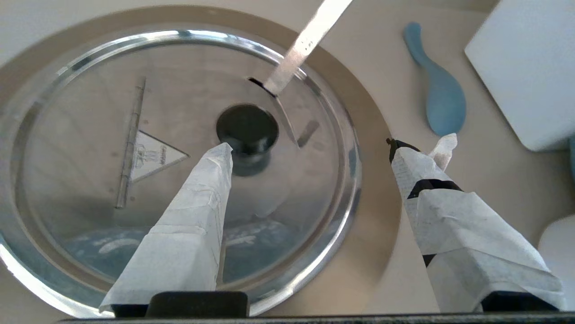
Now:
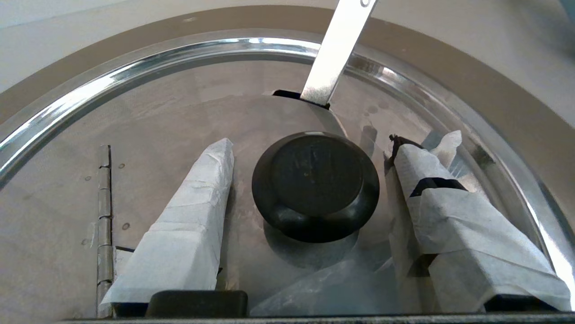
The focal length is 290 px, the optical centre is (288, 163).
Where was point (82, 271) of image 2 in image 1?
[118, 136]
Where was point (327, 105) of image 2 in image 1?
[275, 95]
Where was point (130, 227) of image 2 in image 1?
[147, 123]
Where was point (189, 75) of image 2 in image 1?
[202, 50]
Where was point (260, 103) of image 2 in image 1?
[238, 82]
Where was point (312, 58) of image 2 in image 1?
[277, 64]
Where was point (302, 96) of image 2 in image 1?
[264, 86]
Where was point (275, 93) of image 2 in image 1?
[249, 79]
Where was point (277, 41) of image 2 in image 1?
[262, 47]
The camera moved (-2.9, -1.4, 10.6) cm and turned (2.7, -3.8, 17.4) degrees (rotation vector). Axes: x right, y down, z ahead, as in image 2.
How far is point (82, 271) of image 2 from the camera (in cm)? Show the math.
In image 1: (118, 136)
Lens distortion: small
Without the rotation = (118, 136) rotated by (-2.7, 3.8, -17.4) degrees = (144, 198)
Disparity in y = 198 − 271 = -73 px
Pixels from centre = 198 − 163 = 35 px
Depth = (focal length × move down − pixels from centre × move ahead) / disparity = (290 × (-1.4) − 35 × 10.6) / (-73) = (-406 − 371) / (-73) = -777 / (-73) = 10.6 cm
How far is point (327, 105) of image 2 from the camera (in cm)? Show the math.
In image 1: (275, 95)
Lens distortion: small
Without the rotation = (275, 95) rotated by (-2.7, 3.8, -17.4) degrees = (277, 113)
Disparity in x = 277 − 327 = -50 px
Pixels from centre = 277 − 288 = -11 px
Depth = (focal length × move right − pixels from centre × move ahead) / disparity = (290 × (-2.9) − (-11) × 10.6) / (-50) = (-841 − (-116.6)) / (-50) = -724.4 / (-50) = 14.5 cm
